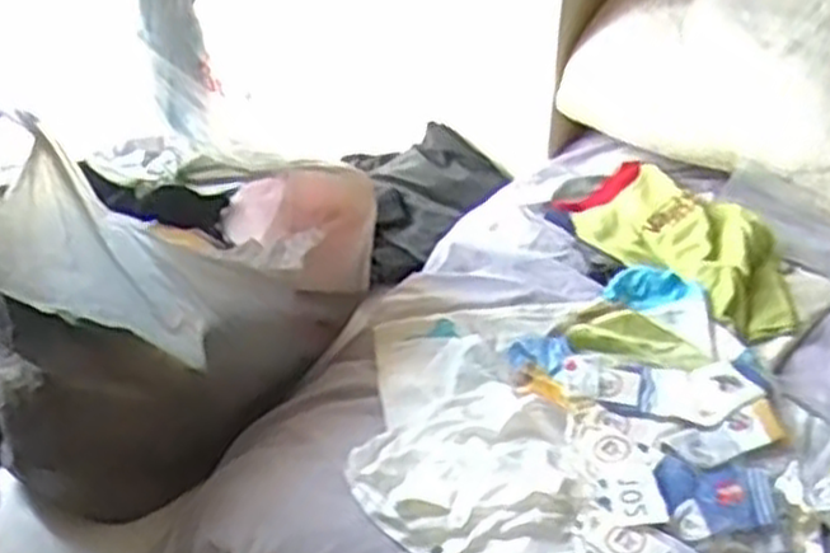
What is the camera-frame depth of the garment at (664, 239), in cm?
123.3
